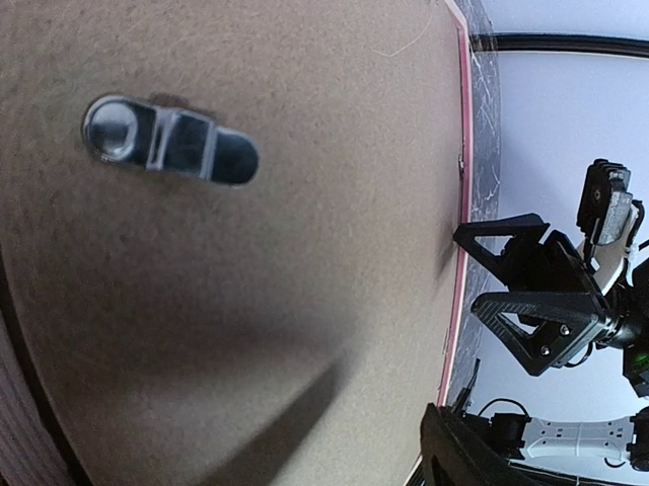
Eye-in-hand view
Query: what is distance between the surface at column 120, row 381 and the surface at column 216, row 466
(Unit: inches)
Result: 1.7 in
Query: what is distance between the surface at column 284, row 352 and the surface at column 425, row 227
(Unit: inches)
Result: 5.4 in
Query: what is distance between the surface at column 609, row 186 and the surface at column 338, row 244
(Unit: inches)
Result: 7.4 in
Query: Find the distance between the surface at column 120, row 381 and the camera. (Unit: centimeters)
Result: 5.6 cm
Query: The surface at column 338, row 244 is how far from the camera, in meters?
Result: 0.115 m
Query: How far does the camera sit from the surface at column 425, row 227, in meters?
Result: 0.203 m
